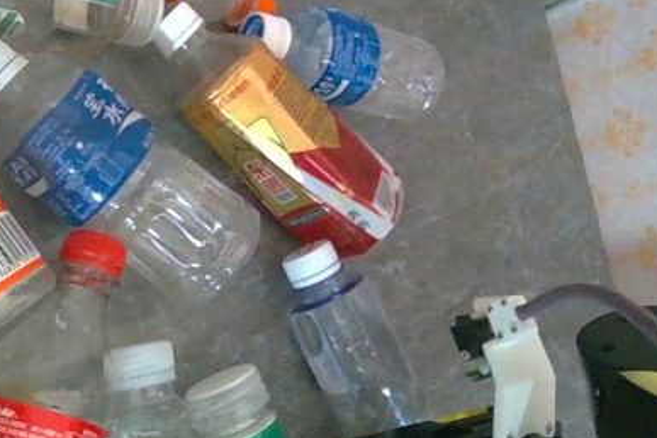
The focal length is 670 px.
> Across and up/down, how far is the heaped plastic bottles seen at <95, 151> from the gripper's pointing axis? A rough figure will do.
The gripper should go 80 millimeters left and 54 millimeters down.
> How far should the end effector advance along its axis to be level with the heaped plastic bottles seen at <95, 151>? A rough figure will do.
Still 199 millimeters.
